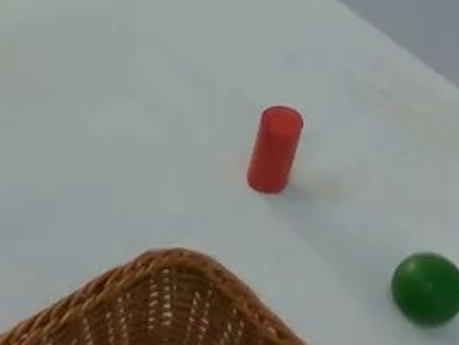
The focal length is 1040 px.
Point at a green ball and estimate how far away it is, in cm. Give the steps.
Position in the image: (427, 282)
Edges: (402, 262), (454, 314)
Apparent size = √((454 − 402)² + (314 − 262)²) = 74 px
Actual size ≈ 4.4 cm
Depth = focal length × actual size ÷ apparent size = 1040 × 4.4 ÷ 74 = 61.8 cm
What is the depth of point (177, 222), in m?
0.722
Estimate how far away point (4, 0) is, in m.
0.888
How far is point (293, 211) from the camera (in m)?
0.737
